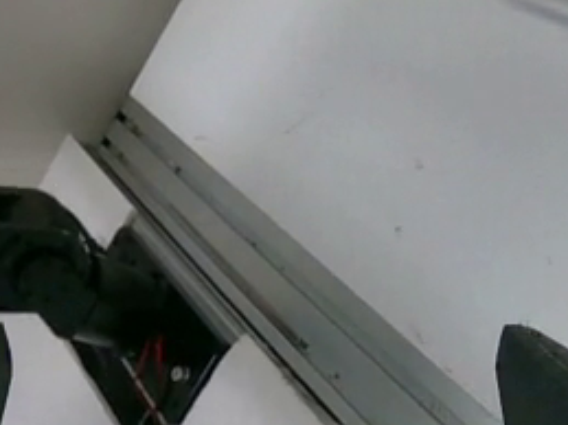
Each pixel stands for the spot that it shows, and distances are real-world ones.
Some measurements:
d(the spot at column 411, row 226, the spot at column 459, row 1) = 14.6 cm
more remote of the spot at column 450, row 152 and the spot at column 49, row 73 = the spot at column 49, row 73
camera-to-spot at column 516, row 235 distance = 43.4 cm
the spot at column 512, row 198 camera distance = 44.4 cm
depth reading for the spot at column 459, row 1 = 52.7 cm
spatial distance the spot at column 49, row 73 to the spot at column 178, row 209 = 24.8 cm
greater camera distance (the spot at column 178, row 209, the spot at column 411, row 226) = the spot at column 178, row 209
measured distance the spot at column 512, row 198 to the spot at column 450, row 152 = 5.6 cm
